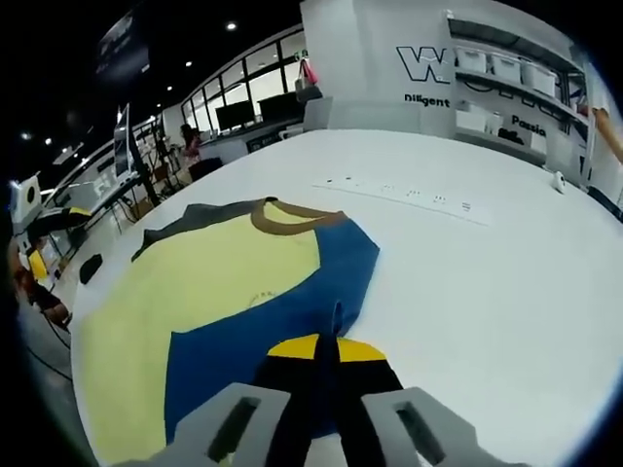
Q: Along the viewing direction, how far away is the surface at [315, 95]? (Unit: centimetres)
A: 195.5 cm
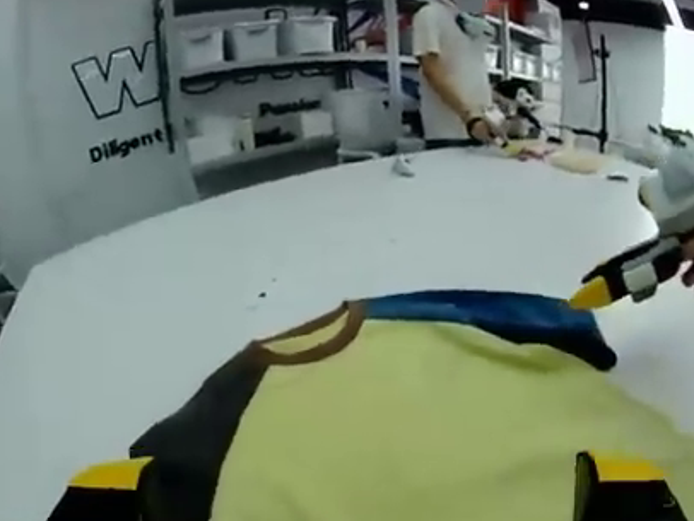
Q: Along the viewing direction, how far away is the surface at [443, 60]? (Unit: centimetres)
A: 125.6 cm
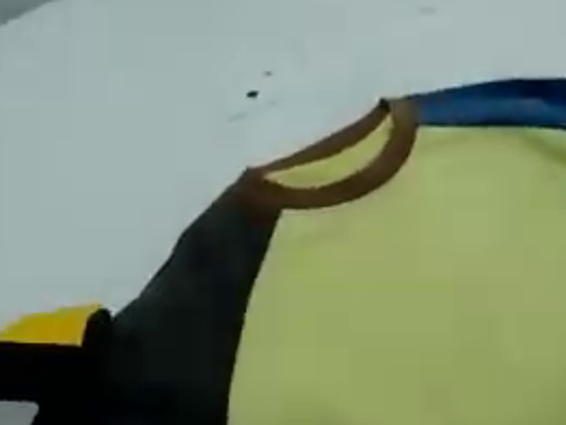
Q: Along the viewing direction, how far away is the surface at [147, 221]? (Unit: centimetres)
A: 30.7 cm
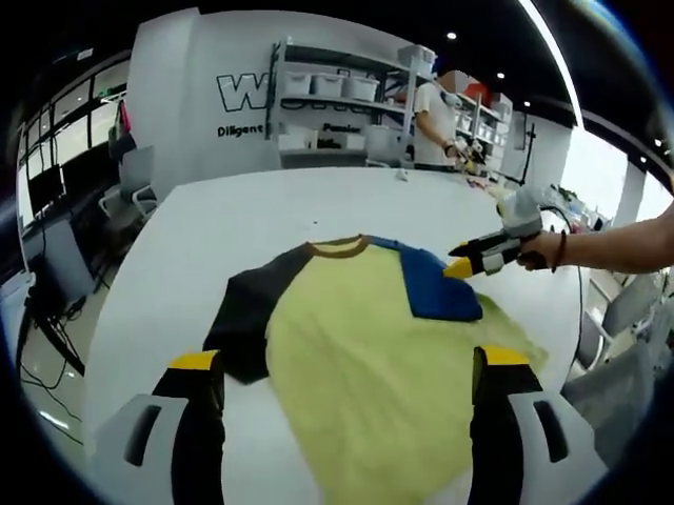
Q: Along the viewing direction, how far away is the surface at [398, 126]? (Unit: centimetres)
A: 287.1 cm
